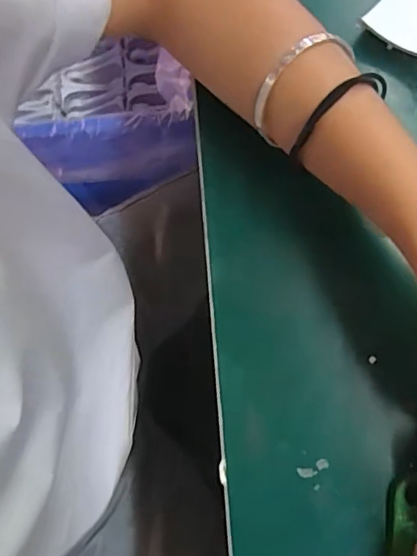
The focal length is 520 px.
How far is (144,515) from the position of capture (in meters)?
0.587

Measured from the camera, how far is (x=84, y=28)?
253 millimetres

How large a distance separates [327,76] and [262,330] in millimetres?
137

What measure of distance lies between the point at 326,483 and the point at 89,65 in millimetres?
841

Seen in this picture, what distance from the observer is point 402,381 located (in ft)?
0.891

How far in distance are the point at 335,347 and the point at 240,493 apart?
0.093 metres

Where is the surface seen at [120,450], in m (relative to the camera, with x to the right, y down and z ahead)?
(-0.081, 0.163, 0.504)

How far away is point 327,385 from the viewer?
0.276 metres

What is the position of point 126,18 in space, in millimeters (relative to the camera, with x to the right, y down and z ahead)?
(-40, -132, 266)

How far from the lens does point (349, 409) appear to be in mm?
270

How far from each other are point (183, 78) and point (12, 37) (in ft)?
1.337

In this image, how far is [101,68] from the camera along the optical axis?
90.5 centimetres

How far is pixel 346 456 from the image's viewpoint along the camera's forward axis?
268 mm

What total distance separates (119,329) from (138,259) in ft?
0.418

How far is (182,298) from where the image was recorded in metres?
0.680

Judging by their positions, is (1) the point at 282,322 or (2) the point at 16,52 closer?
(2) the point at 16,52

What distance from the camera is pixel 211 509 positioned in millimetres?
628

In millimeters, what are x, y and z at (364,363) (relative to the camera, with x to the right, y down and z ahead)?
(86, 47, 278)

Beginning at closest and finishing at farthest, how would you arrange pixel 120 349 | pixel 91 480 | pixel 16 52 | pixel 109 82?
pixel 16 52 → pixel 91 480 → pixel 120 349 → pixel 109 82

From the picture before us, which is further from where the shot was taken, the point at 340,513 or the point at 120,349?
the point at 120,349

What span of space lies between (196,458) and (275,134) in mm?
495

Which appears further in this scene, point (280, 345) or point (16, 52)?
point (280, 345)

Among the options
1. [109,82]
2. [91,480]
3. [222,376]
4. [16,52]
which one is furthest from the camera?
[109,82]
